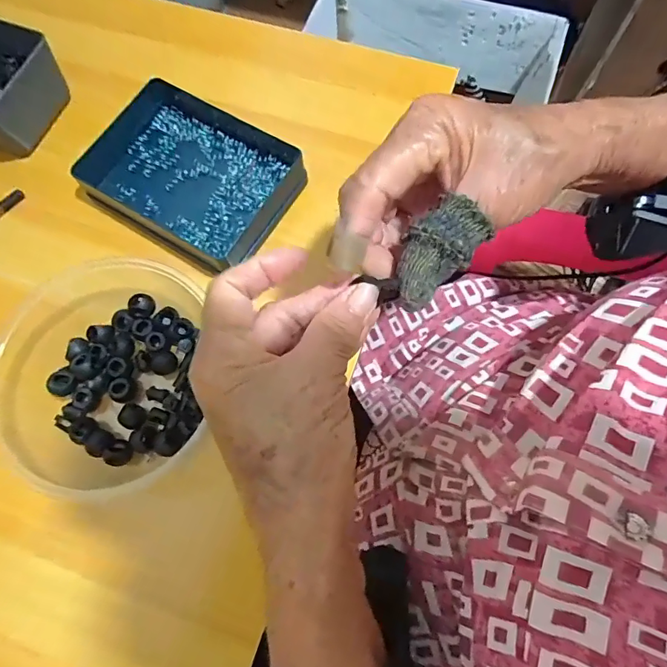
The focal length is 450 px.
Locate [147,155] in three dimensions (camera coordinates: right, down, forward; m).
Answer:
(-0.152, -0.145, 0.370)

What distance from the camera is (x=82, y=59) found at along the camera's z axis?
411mm

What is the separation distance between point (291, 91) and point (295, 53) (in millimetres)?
36

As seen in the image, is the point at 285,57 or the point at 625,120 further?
the point at 285,57

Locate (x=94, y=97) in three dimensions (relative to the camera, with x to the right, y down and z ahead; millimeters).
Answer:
(-214, -212, 407)

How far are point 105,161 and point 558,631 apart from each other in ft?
1.33

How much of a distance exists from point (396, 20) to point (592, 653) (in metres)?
0.90

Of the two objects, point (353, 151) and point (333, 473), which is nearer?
point (333, 473)

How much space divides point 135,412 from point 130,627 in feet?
0.42

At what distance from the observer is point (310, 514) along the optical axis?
16.6 cm

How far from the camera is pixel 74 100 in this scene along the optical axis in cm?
40.4

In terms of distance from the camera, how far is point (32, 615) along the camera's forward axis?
0.28 m

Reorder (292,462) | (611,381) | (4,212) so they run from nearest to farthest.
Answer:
(292,462)
(611,381)
(4,212)

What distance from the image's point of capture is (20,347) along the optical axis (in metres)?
0.33

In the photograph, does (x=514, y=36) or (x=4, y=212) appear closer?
(x=4, y=212)

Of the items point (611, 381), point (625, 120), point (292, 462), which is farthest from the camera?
point (625, 120)

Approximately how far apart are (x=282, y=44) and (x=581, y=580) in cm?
44.2

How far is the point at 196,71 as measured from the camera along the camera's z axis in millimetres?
402

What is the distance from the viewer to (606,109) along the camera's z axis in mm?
224

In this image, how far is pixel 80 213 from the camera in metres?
0.37

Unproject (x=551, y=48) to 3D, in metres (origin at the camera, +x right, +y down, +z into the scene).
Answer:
(0.335, -0.437, 0.698)

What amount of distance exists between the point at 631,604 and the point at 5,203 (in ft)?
1.54

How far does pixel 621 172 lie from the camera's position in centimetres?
24.5
